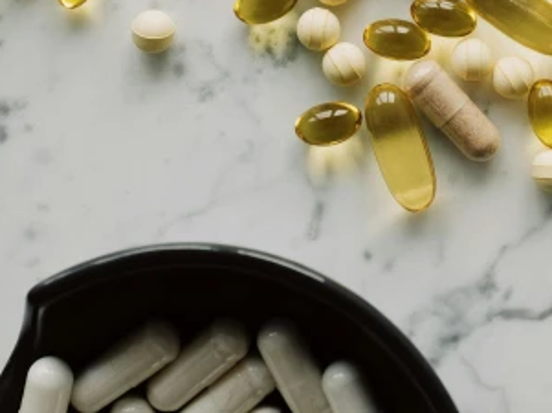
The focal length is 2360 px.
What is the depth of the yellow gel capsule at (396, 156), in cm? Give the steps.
Edges: (380, 83), (420, 212)
Physical size ~ 2.4 cm
Size in the image = sqrt((420 - 380)**2 + (212 - 83)**2) = 135 px
Depth = focal length * physical size / size in the image = 2360 * 2.4 / 135 = 42.0 cm
